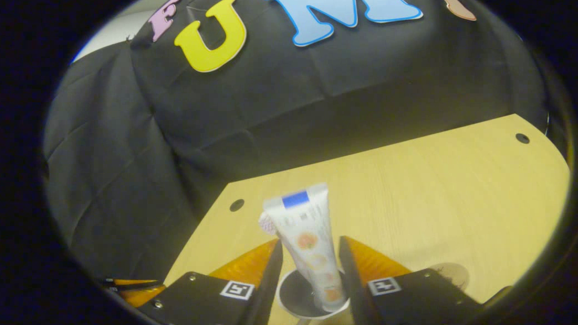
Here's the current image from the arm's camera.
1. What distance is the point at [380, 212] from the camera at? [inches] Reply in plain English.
The range from the camera to the point at [380, 212] is 9.7 inches.
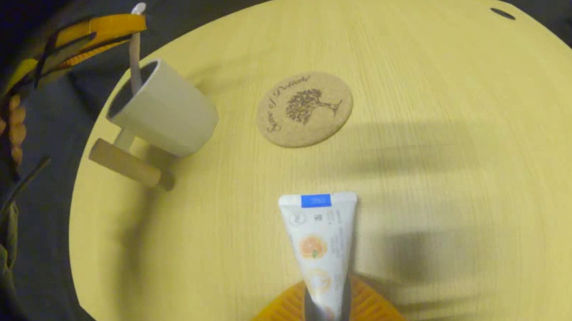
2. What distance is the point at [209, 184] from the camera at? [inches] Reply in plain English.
The range from the camera to the point at [209, 184] is 8.4 inches.
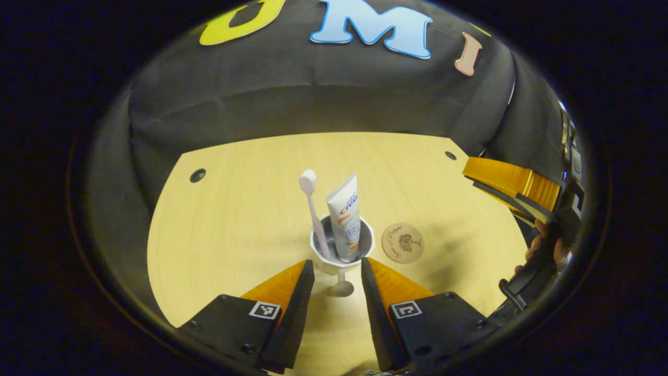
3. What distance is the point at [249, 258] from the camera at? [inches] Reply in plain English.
The range from the camera to the point at [249, 258] is 11.2 inches.
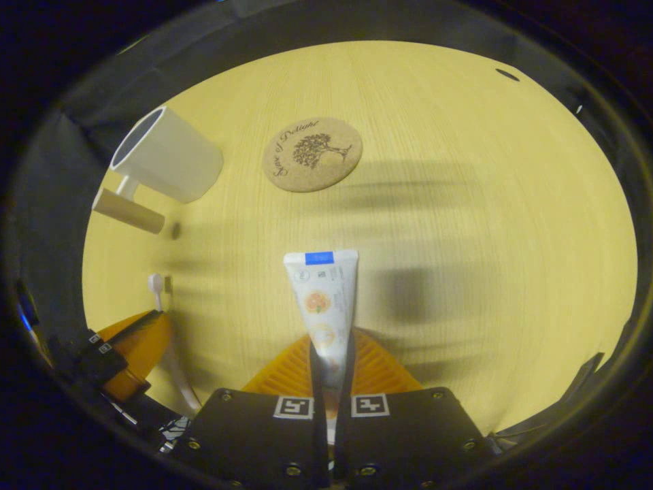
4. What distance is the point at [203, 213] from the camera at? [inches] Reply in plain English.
The range from the camera to the point at [203, 213] is 7.7 inches.
